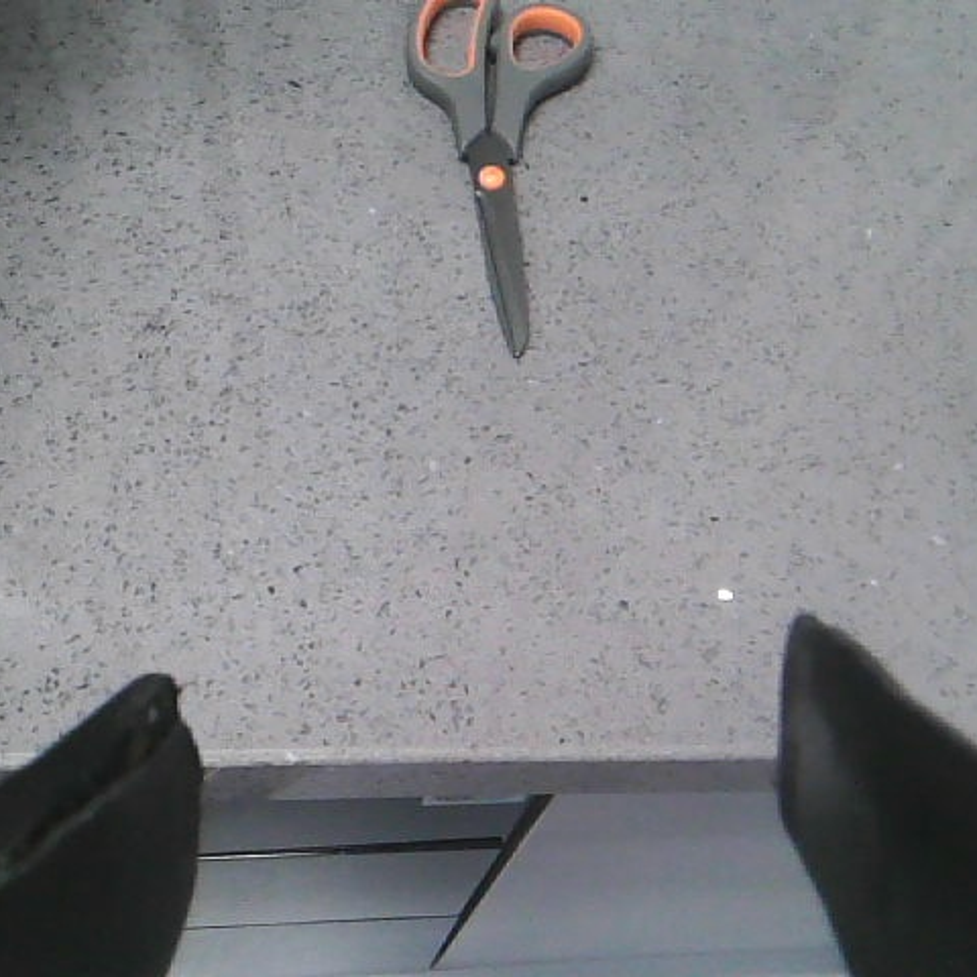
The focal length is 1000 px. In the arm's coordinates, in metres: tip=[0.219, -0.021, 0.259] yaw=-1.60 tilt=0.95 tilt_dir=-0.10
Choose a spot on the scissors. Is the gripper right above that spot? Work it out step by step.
Scissors: pixel (491, 96)
Where the gripper would land: (440, 950)
Offset right in the image ≈ 0.017 m
Offset up in the image ≈ 0.312 m
Image right, in the arm's axes = (cos(yaw), sin(yaw)) = (cos(-1.60), sin(-1.60)) = (-0.029, -1.000)
Image up, in the arm's axes = (-sin(yaw), cos(yaw)) = (1.000, -0.029)
Move = offset right × image right + offset up × image up = 0.017 × (-0.029, -1.000) + 0.312 × (1.000, -0.029) = (0.312, -0.026) m
New position = tip + move = (0.219, -0.021) + (0.312, -0.026) = (0.531, -0.047) m
Length of the move = √(0.312² + (-0.026)²) = 0.313 m
Lined up (within 0.02 m)? 0.313 ≥ 0.02, so no
